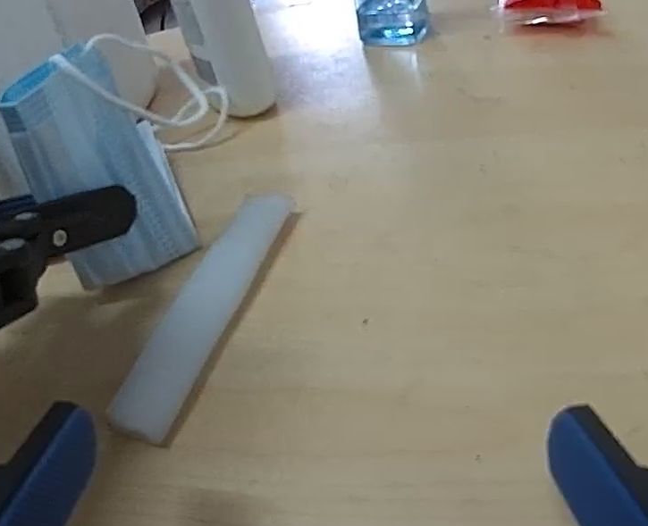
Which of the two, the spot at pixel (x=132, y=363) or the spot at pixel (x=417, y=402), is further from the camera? The spot at pixel (x=132, y=363) is the farther one.
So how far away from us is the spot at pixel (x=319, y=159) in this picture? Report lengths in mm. Depth: 244 millimetres.
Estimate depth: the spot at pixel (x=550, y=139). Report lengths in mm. Somewhere near 222 millimetres.
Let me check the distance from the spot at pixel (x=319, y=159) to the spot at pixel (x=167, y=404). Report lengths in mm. They're about 131 millimetres apart.
